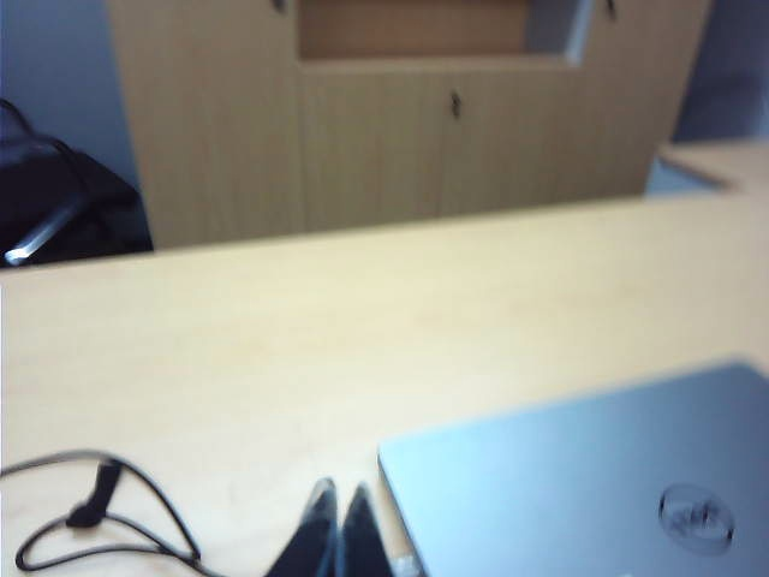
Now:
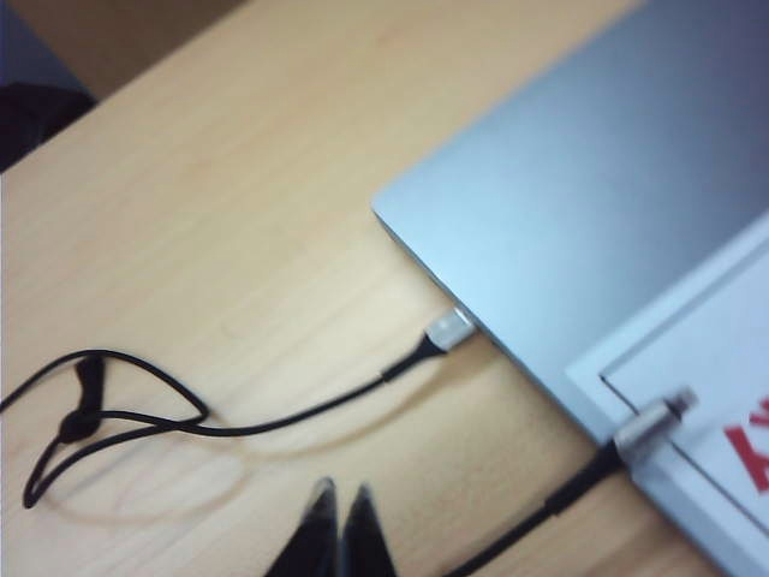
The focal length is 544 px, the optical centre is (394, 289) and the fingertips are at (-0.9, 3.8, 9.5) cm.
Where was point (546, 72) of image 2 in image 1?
[543, 408]
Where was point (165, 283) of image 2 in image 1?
[191, 427]
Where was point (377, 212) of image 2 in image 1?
[379, 453]
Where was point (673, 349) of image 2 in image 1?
out of view
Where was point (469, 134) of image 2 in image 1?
[468, 425]
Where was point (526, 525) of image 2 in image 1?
out of view
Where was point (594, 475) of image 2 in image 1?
out of view
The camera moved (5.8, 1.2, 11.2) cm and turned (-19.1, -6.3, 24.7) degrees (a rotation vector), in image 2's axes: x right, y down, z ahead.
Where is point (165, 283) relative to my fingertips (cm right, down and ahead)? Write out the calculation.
In image 1: (191, 427)
Lens distortion: small
Without the rotation = (191, 427) rotated by (19.1, 6.3, -24.7) degrees = (296, 301)
Parallax in x = 296 - 165 = 131 px
Pixels from centre = 296 - 394 = -98 px
Depth = (focal length · move right - pixels from centre · move ahead) / parallax = (544 · 5.8 - (-98) · 11.2) / 131 = (3155.2 - (-1097.6)) / 131 = 4252.8 / 131 = 32.5 cm
Right of the camera = (x - centre x) · depth / focal length = (165 - 394) · 32.5 / 544 = -13.7 cm
Down from the camera = (y - centre y) · depth / focal length = (283 - 289) · 32.5 / 544 = -0.4 cm
Offset = (right, down, depth) - fingertips = (-13.7, -0.4, 32.5) - (-0.9, 3.8, 9.5) = (-12.8, -4.2, 23.0) cm
Between the fingers? no
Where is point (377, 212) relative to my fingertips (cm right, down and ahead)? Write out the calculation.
In image 1: (379, 453)
Lens distortion: small
Without the rotation = (379, 453) rotated by (19.1, 6.3, -24.7) degrees = (467, 252)
Parallax in x = 467 - 377 = 90 px
Pixels from centre = 467 - 394 = 73 px
Depth = (focal length · move right - pixels from centre · move ahead) / parallax = (544 · 5.8 - 73 · 11.2) / 90 = (3155.2 - 817.6) / 90 = 2337.6 / 90 = 26.0 cm
Right of the camera = (x - centre x) · depth / focal length = (377 - 394) · 26.0 / 544 = -0.8 cm
Down from the camera = (y - centre y) · depth / focal length = (212 - 289) · 26.0 / 544 = -3.7 cm
Offset = (right, down, depth) - fingertips = (-0.8, -3.7, 26.0) - (-0.9, 3.8, 9.5) = (0.1, -7.5, 16.5) cm
Between the fingers? no
